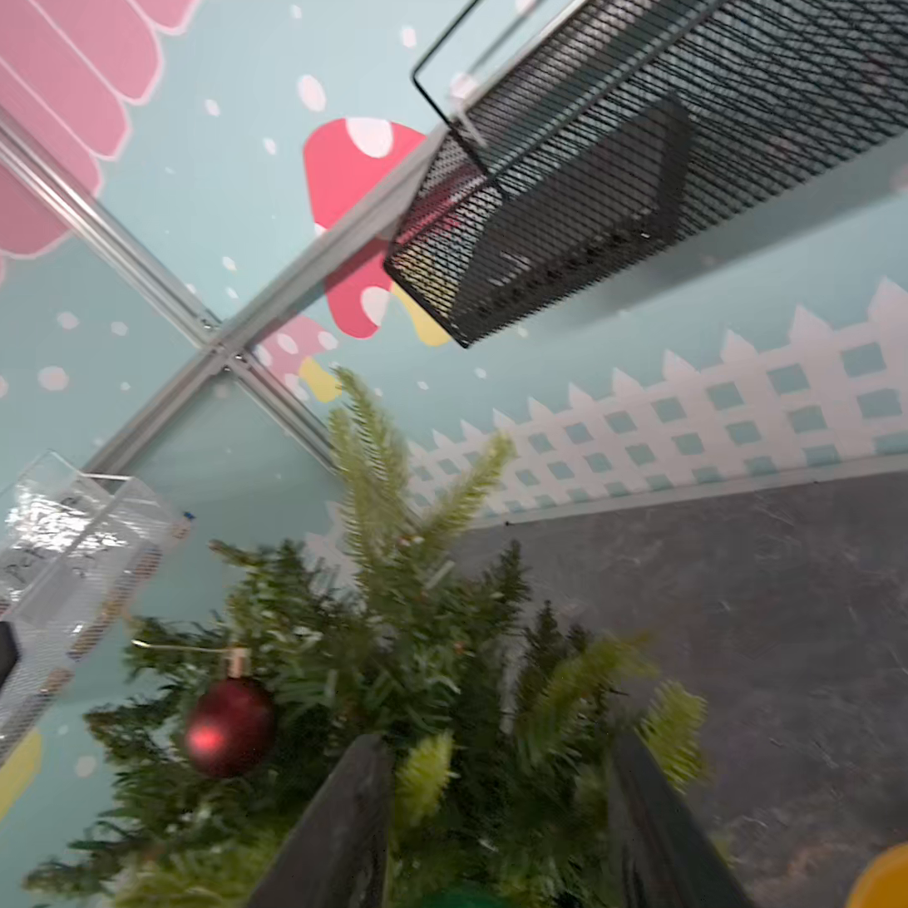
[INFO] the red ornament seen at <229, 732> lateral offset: 8.5 centimeters left.
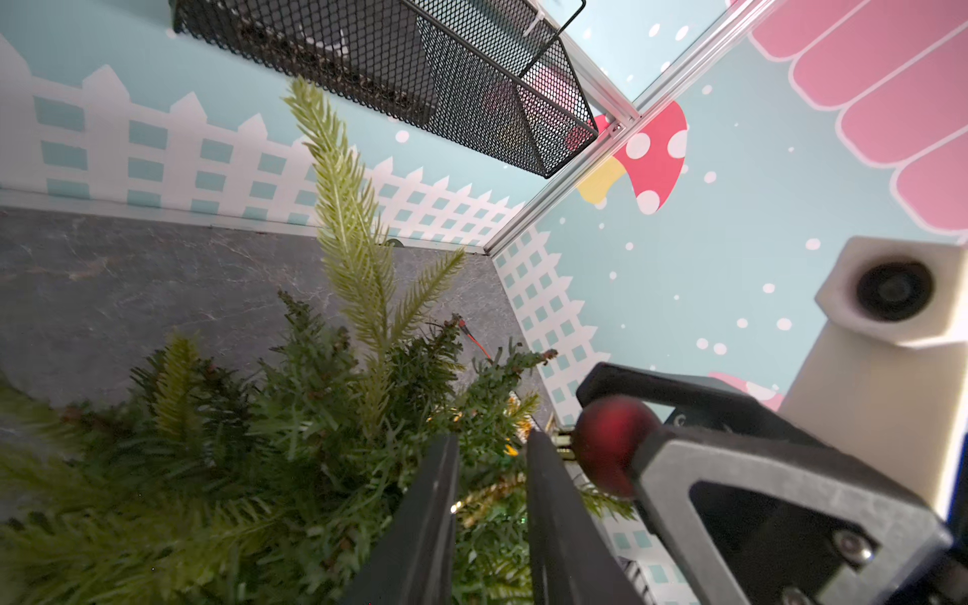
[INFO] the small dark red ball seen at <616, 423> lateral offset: 3.7 centimeters right.
